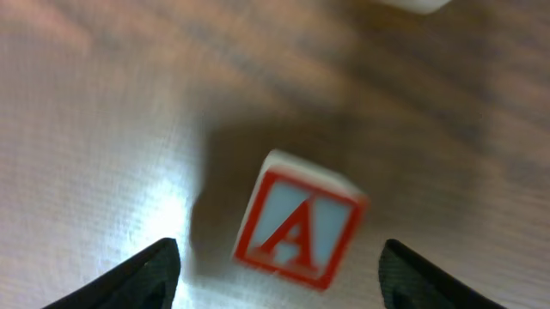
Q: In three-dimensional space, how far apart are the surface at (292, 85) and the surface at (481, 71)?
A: 7.0 cm
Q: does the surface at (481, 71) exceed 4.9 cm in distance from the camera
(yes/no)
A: Yes
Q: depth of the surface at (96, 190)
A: 10.6 cm
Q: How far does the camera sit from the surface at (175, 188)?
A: 10.6 cm
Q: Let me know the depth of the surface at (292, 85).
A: 10.2 cm
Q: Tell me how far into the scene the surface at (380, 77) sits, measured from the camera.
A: 10.2 cm
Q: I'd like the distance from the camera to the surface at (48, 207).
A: 10.6 cm
